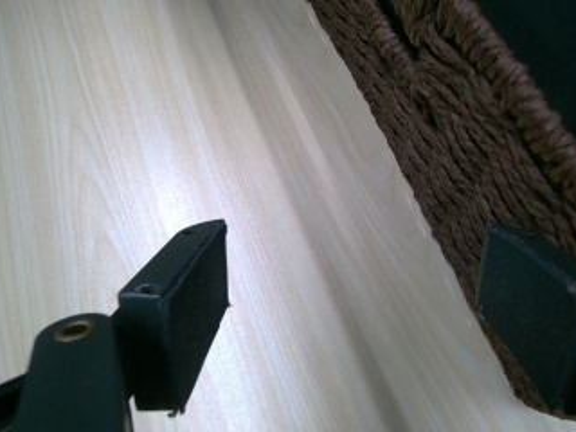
[request] Any idea how far the wicker at pixel (474, 126) is from the pale table at pixel (141, 135)?
[reply] 7.9 in.
[request] Any idea how far the spot at (125, 134) is from the spot at (24, 26)?
[reply] 5.1 in.
[request] Any idea how far the spot at (261, 125) is from the spot at (468, 67)?
[reply] 5.8 in.
